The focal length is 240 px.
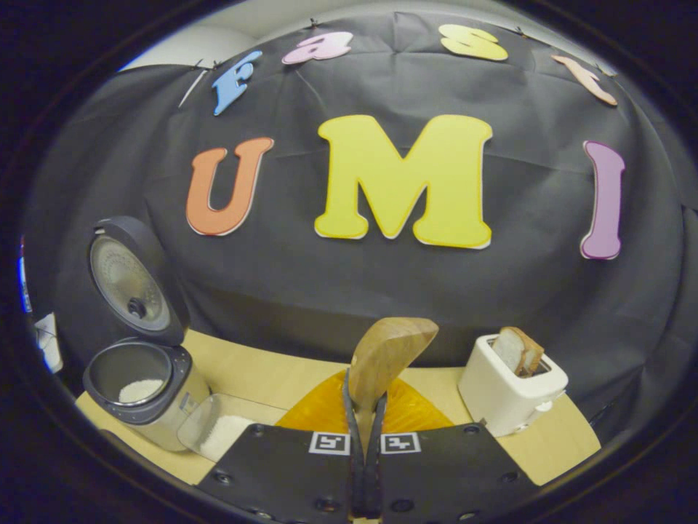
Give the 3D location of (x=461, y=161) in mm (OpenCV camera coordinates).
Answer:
(209, -224, 384)

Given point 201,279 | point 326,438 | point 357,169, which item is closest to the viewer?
point 326,438

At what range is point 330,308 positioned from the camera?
20.52 inches

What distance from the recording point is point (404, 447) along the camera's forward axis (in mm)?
55

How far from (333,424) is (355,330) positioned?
0.456 metres

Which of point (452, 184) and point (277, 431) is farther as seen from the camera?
point (452, 184)

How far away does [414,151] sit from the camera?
0.412 metres

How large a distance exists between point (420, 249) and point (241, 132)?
636mm

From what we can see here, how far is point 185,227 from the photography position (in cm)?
63.8

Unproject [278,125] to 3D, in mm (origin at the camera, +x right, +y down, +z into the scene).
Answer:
(-190, -419, 524)

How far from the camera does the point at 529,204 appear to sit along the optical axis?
347 millimetres

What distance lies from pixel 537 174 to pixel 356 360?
494 mm

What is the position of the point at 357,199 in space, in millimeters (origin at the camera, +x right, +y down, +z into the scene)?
(17, -145, 473)

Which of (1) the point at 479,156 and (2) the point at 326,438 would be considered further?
(1) the point at 479,156

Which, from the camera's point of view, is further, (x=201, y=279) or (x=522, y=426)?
(x=201, y=279)

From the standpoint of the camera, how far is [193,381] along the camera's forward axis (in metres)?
0.275

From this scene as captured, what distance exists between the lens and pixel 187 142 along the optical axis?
0.626 m

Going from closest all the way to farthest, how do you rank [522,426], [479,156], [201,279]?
1. [522,426]
2. [479,156]
3. [201,279]

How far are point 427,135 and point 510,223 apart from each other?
25.3 centimetres

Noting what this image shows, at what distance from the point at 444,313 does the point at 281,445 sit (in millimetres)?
452

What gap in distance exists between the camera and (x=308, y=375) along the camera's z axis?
1.637 ft

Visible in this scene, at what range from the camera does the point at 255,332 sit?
622 millimetres

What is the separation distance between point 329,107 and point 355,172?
226mm
